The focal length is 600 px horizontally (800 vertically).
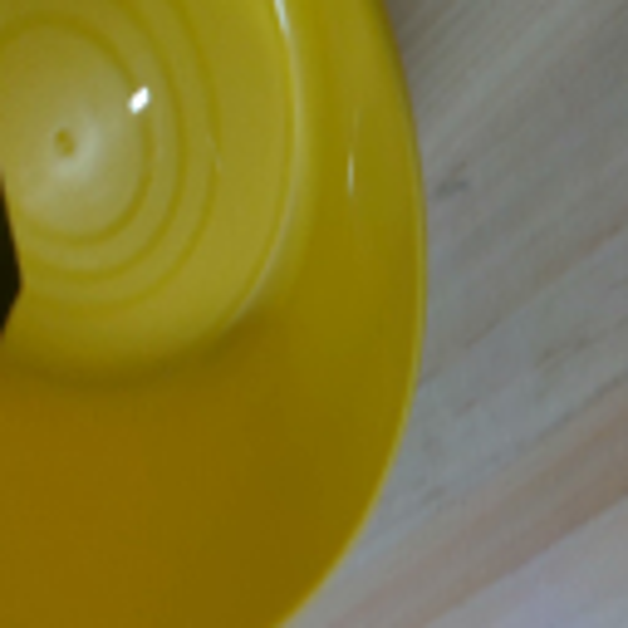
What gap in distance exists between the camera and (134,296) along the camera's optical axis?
0.441 ft

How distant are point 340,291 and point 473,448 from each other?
0.234 feet

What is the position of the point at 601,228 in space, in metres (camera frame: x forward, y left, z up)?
(0.135, -0.063, 0.014)

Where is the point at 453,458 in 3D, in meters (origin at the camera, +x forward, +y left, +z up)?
(0.167, -0.038, -0.030)

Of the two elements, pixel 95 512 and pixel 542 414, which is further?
pixel 542 414

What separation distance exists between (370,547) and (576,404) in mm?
67

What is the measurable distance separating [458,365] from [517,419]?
0.024 metres

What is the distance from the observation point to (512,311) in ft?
0.474

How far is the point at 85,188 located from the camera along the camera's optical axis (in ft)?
0.401

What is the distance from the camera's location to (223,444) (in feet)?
0.426

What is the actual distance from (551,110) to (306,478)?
72 mm

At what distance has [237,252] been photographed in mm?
131

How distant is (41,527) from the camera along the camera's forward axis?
0.125 m

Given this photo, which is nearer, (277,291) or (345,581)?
(277,291)

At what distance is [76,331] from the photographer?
0.447ft

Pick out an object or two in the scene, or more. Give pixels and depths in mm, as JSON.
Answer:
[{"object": "bowl", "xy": [223, 345], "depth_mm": 138}]

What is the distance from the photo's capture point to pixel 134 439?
0.444ft

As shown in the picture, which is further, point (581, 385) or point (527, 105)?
point (581, 385)
